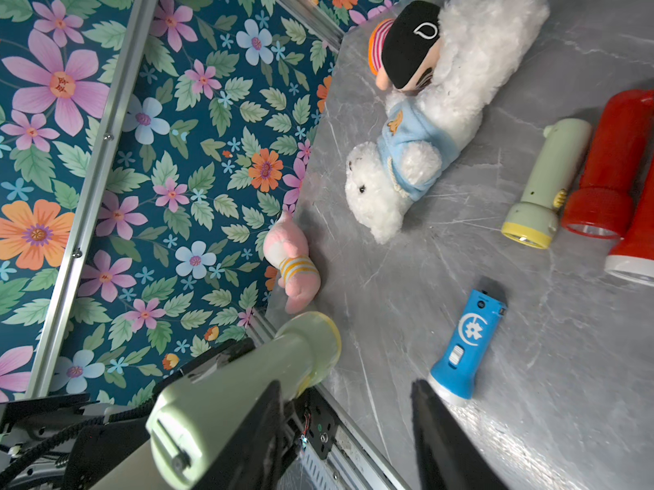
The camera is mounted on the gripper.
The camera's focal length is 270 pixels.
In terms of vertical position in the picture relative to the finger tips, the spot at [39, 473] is further down.
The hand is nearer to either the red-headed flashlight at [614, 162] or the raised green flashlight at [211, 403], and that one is the raised green flashlight.
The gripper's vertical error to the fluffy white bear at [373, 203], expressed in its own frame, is 4 cm down.
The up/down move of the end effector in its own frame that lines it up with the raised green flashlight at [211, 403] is 3 cm down.
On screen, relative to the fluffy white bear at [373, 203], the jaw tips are lower.
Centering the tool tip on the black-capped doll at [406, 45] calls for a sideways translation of 9 cm right.
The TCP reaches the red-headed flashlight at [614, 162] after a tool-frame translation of 23 cm right, 4 cm up and 18 cm forward.
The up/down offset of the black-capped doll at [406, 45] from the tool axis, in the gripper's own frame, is 14 cm up.
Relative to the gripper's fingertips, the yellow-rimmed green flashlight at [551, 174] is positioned 20 cm right, 2 cm up and 21 cm forward.
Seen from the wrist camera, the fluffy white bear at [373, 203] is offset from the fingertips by 4 cm right.
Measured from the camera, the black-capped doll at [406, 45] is 39 cm away.
